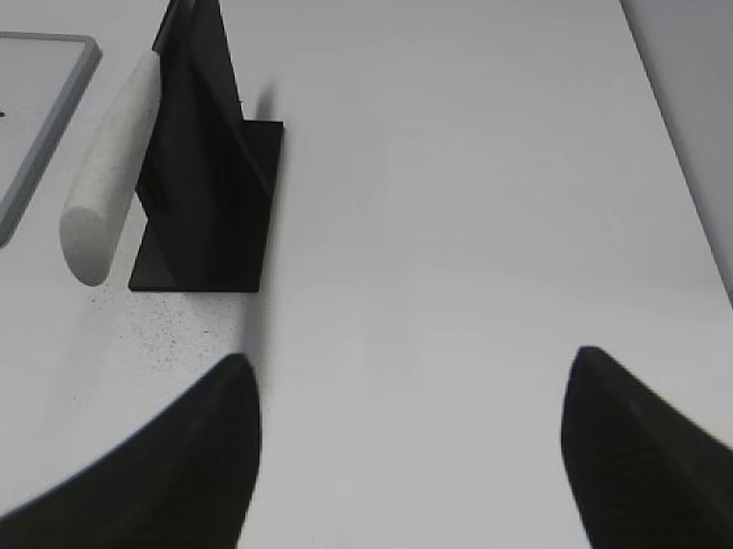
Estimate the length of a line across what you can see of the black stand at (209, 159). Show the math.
Physical size ~ 17.2 cm
Edge pixels: (194, 290), (225, 34)
Apparent size = sqrt((225 - 194)**2 + (290 - 34)**2) = 258 px
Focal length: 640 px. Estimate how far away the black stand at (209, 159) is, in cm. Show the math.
Distance from the camera = focal length * physical size / apparent size = 640 * 17.2 / 258 = 42.7 cm
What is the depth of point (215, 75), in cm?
40.5
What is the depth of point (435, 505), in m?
0.335
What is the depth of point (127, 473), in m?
0.079
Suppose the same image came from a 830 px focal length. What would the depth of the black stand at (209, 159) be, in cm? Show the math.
Distance from the camera = focal length * physical size / apparent size = 830 * 17.2 / 258 = 55.3 cm
